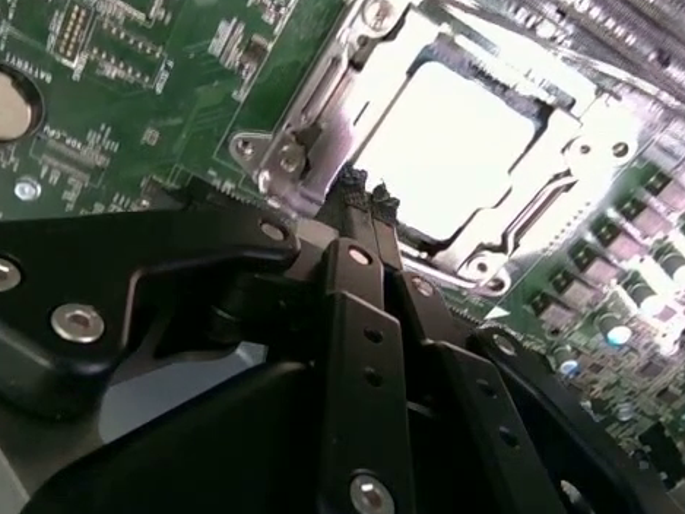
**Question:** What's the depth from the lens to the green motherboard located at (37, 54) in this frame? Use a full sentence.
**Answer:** The camera is 15.3 centimetres from the green motherboard located at (37, 54).

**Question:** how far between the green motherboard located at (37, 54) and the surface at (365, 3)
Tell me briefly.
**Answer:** Somewhere around 9.0 centimetres.

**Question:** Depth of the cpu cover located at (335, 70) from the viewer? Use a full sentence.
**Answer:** The camera is 15.2 centimetres from the cpu cover located at (335, 70).

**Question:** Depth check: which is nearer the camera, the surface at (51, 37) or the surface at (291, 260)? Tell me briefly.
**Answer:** The surface at (291, 260), by the look of it.

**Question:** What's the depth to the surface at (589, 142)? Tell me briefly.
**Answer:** It's about 16.5 centimetres away.

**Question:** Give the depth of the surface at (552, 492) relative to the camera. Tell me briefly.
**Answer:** I'd estimate 7.8 centimetres.

